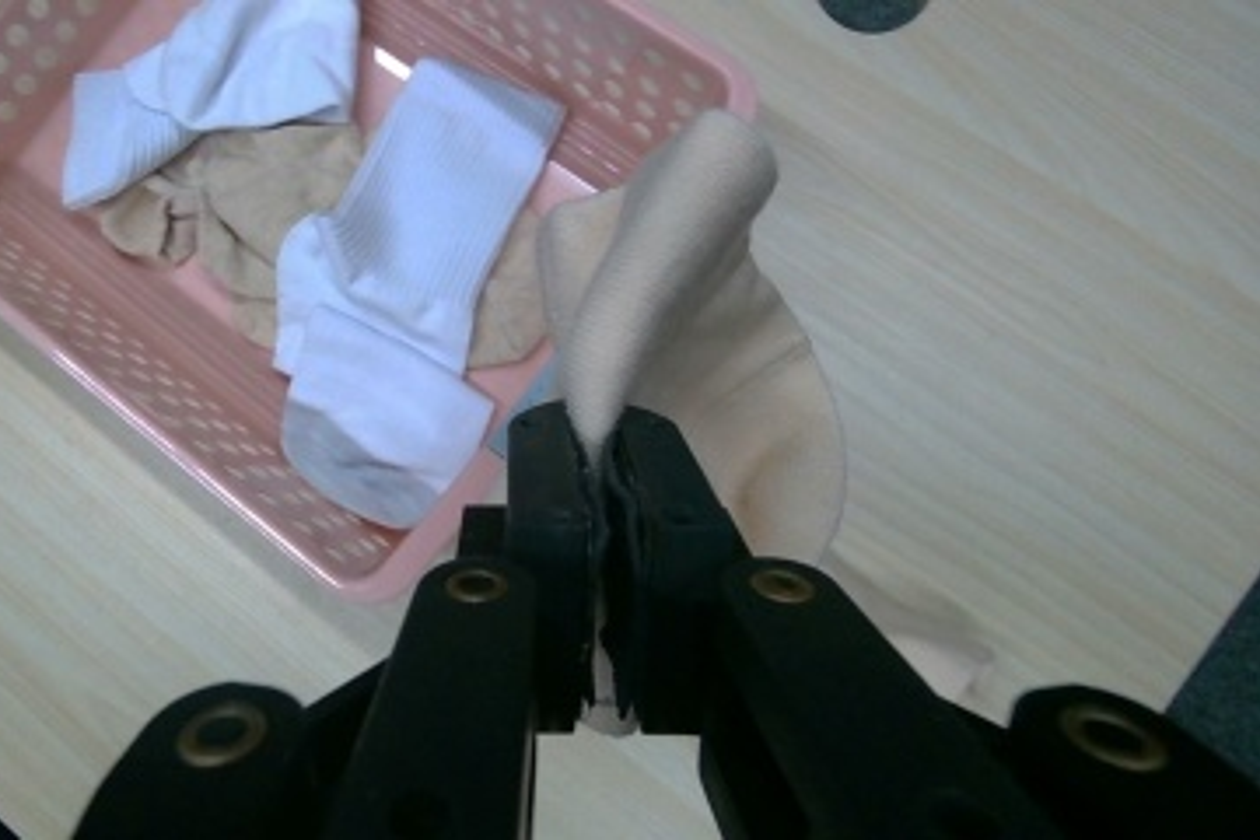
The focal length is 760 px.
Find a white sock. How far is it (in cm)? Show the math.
Pixel: (250, 68)
Edges: (127, 64), (355, 64)
Size in the image = 355 - 127 = 228 px
Real size ≈ 10.3 cm
Depth = focal length × real size / size in the image = 760 × 10.3 / 228 = 34.3 cm
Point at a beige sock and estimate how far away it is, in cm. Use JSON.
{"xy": [684, 344], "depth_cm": 14.0}
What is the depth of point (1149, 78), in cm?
30.7
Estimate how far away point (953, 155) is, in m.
0.313
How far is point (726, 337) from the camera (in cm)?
14.7
